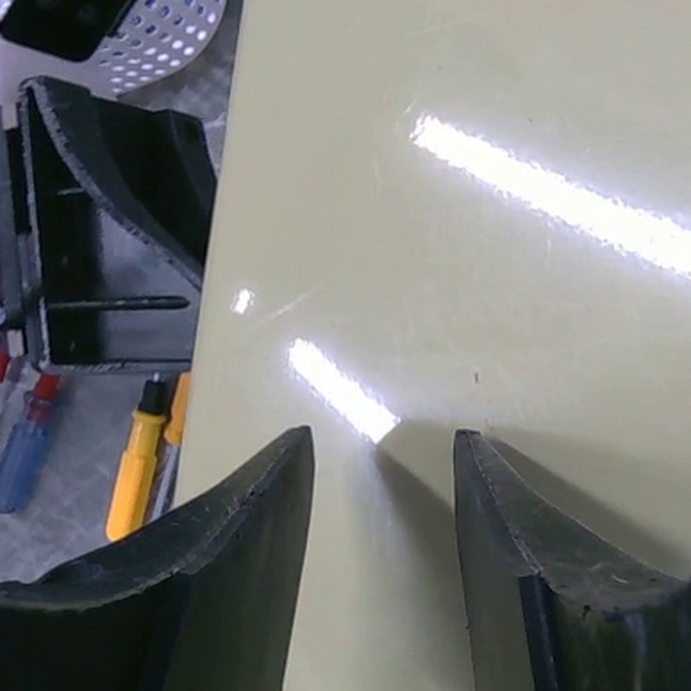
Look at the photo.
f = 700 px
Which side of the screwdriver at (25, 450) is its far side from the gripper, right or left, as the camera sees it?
left

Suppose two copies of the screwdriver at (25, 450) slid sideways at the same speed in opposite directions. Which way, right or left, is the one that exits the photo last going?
right

